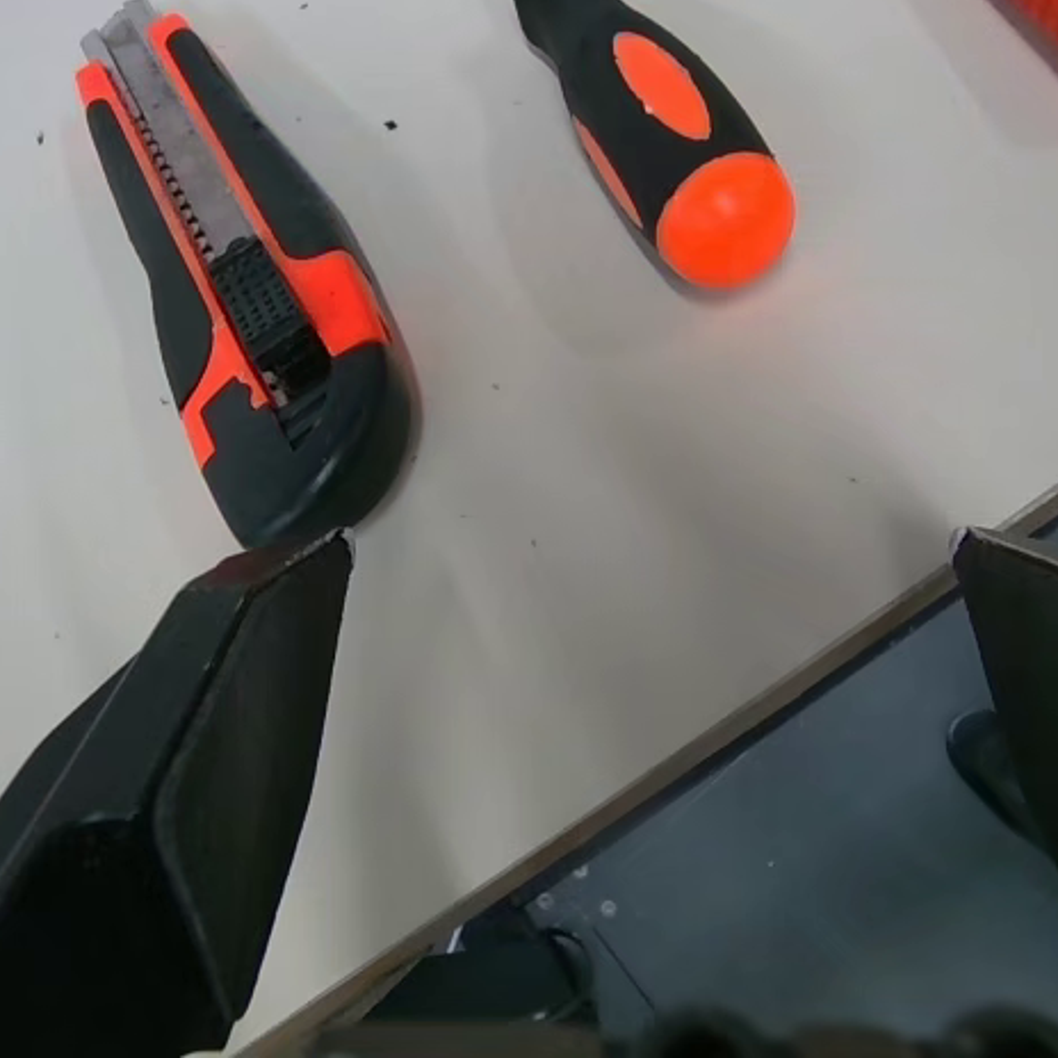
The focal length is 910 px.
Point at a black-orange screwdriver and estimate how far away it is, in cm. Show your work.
Pixel: (680, 156)
Edge pixels: (589, 153), (712, 71)
Span in the image = sqrt((712 - 589)**2 + (153 - 71)**2) = 148 px
Actual span ~ 2.2 cm
Depth = focal length * actual span / span in the image = 910 * 2.2 / 148 = 13.5 cm
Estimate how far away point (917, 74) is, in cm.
14.9
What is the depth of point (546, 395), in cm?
13.8
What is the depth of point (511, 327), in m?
0.145
